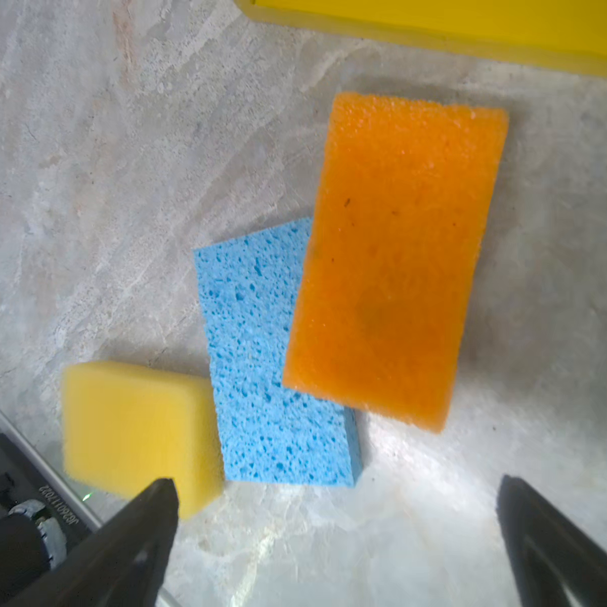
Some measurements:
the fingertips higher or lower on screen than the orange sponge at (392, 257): lower
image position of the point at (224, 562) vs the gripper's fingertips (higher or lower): lower
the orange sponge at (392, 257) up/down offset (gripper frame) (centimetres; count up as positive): 4.3
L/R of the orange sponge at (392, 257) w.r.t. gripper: right
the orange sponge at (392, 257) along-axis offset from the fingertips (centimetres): 6.5
